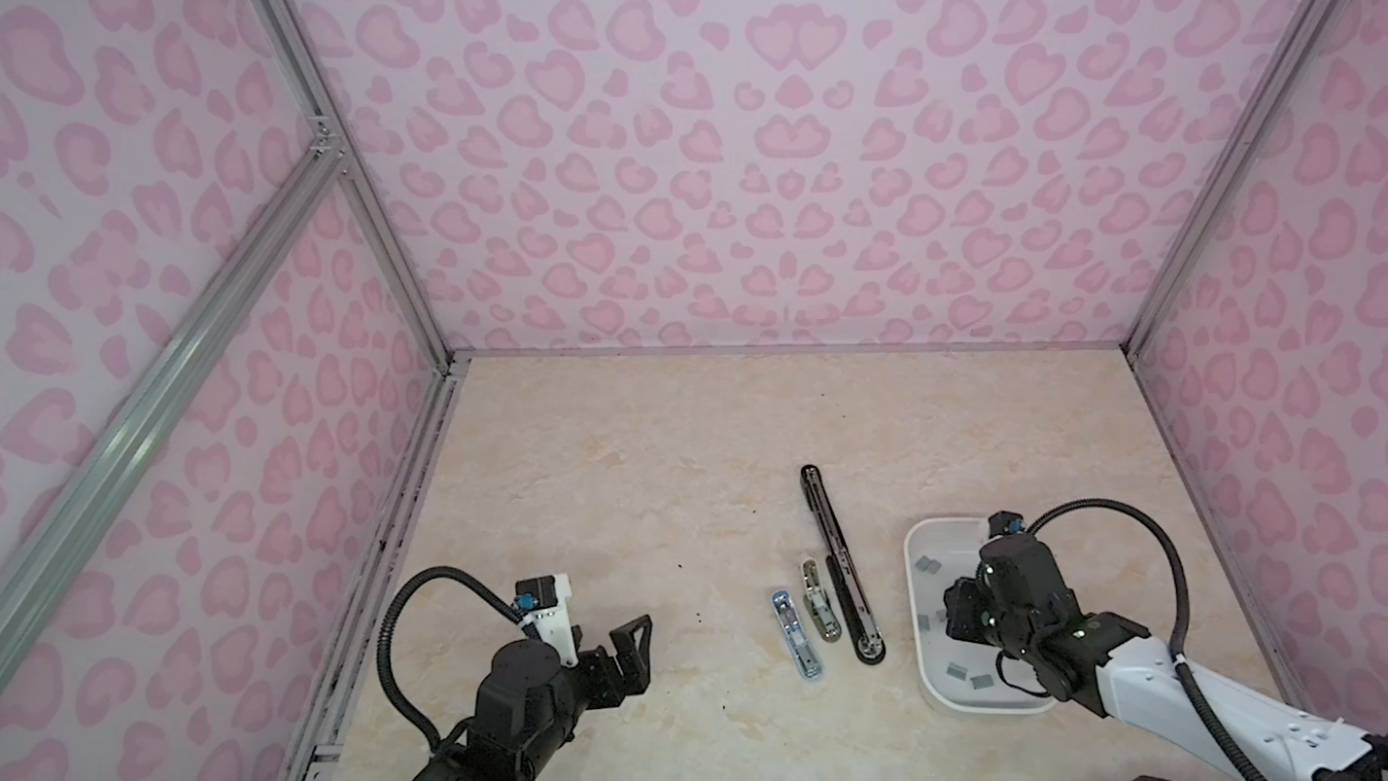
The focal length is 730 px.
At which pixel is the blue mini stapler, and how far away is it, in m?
(793, 631), 0.906 m
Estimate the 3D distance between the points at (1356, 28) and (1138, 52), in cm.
21.7
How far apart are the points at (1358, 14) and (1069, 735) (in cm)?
87.5
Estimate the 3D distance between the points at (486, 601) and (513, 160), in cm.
62.3
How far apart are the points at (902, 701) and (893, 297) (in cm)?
62.4
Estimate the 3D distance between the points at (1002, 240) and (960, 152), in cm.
17.4
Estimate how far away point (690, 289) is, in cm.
117.8
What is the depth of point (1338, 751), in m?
0.456
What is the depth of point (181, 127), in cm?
72.7
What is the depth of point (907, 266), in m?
1.141
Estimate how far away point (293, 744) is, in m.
0.882
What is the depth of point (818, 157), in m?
1.004
